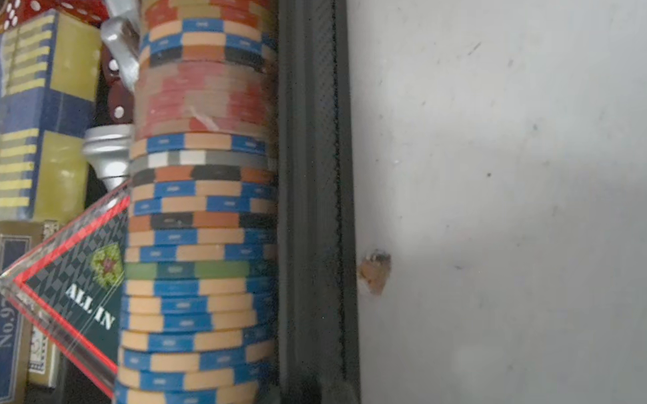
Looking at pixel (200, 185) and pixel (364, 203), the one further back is pixel (364, 203).
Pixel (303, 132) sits 8.5 cm from the camera.
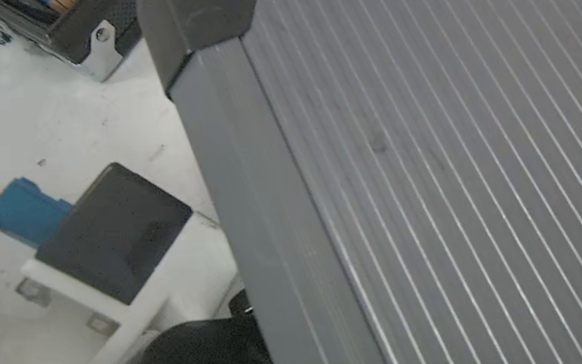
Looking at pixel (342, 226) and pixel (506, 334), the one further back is pixel (342, 226).
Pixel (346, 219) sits 11.2 cm from the camera.
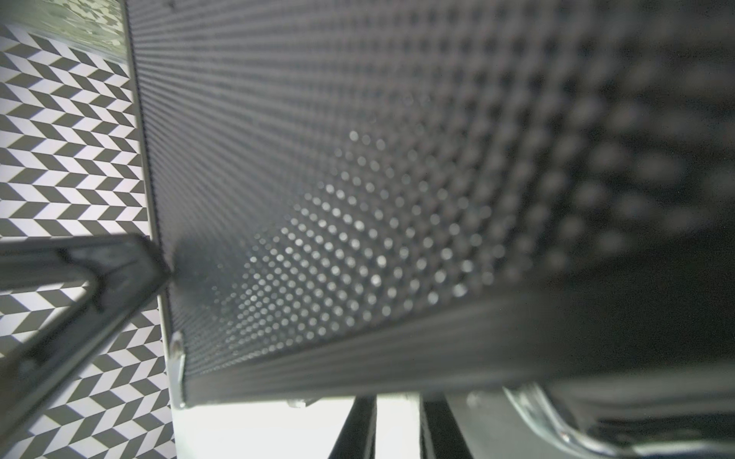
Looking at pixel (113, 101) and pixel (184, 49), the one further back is pixel (113, 101).
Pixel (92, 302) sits 6.9 cm from the camera.
